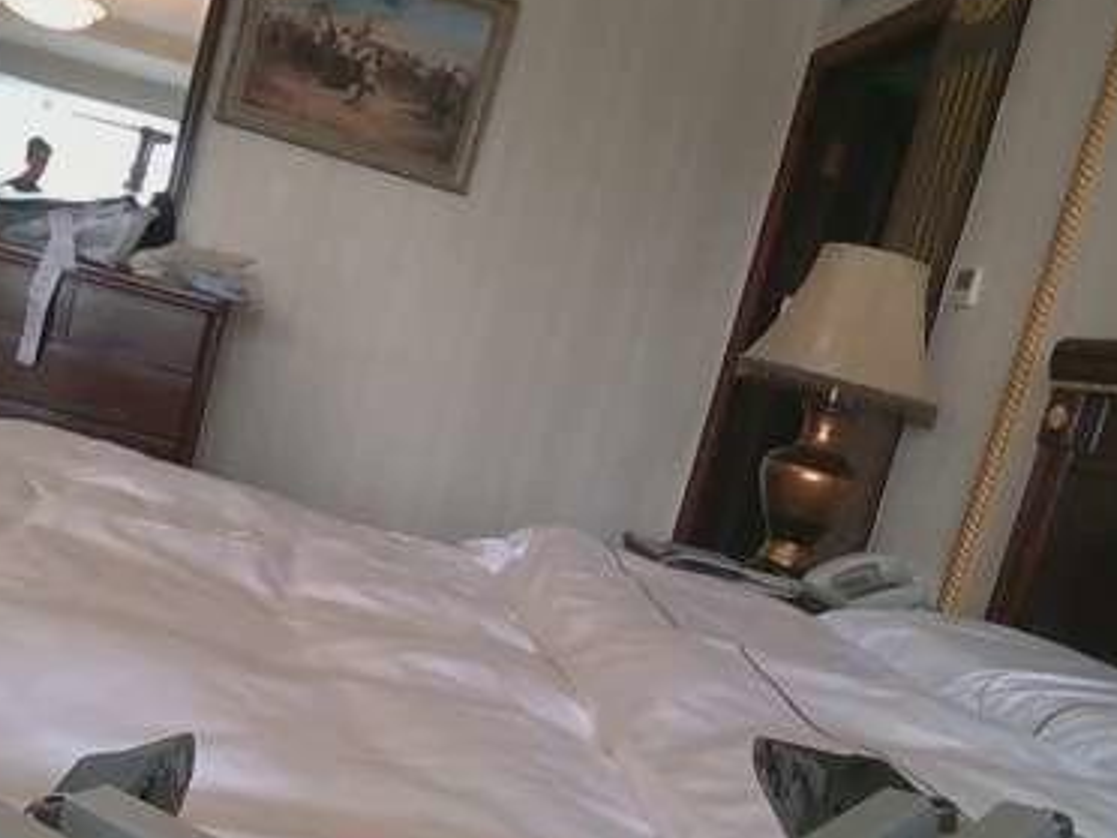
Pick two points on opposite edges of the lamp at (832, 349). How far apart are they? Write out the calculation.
Actual size ≈ 56.7 cm
Edge pixels: (826, 244), (843, 502)
Size in pixels = √((843 − 826)² + (502 − 244)²) = 259 px
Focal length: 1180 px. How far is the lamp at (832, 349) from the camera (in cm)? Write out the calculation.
Depth = focal length × actual size / size in pixels = 1180 × 56.7 / 259 = 258.3 cm
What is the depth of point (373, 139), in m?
3.688
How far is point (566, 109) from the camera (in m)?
3.750
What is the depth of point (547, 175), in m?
3.775
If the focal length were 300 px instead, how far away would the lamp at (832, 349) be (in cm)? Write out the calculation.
Depth = focal length × actual size / size in pixels = 300 × 56.7 / 259 = 65.7 cm
